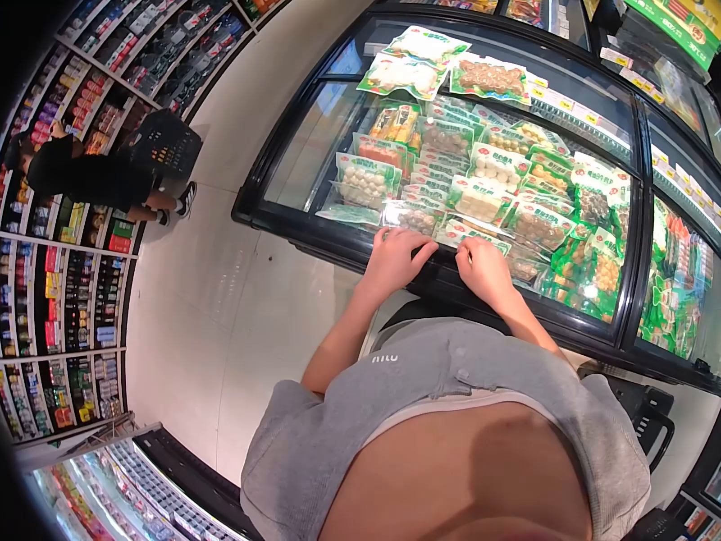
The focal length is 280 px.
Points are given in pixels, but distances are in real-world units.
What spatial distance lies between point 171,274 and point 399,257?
68.81 inches

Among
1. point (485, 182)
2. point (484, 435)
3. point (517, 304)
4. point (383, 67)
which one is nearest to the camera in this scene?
point (484, 435)

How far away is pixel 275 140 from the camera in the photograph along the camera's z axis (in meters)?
0.614

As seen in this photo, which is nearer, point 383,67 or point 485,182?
point 383,67

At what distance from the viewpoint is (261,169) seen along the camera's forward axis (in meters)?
0.611

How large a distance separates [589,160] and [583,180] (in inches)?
4.31

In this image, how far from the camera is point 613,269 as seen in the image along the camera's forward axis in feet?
2.024

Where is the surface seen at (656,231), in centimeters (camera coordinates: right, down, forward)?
(102.6, -16.2, 53.7)

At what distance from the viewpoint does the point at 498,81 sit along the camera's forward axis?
45.0 centimetres

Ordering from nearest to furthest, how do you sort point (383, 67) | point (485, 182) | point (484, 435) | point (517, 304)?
point (484, 435), point (517, 304), point (383, 67), point (485, 182)

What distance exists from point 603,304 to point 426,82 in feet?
2.736

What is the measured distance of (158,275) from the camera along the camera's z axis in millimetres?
1595

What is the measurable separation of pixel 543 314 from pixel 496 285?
6.16 inches

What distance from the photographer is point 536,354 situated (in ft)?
0.718

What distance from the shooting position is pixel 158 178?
160.8 cm

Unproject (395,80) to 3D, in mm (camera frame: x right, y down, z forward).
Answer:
(62, -428, 513)

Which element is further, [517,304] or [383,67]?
[383,67]

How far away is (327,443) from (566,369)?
8.82 inches

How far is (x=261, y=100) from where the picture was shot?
1.703 m

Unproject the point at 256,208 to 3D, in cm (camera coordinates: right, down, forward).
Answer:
(-25.2, -14.7, 62.2)

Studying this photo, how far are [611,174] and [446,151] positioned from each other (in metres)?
0.597

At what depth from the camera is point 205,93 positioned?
155.4cm
